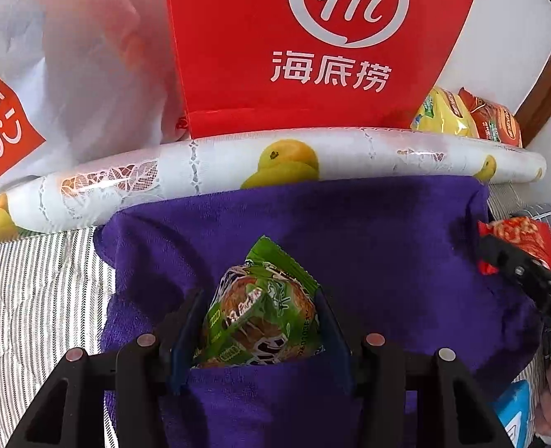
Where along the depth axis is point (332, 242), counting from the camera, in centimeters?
18.7 centimeters
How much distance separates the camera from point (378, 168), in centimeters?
17.8 centimeters
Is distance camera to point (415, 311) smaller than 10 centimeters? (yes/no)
No
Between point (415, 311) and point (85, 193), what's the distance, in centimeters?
25.5 centimeters
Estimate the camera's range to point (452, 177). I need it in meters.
0.202 meters
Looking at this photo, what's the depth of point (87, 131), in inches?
5.2 inches
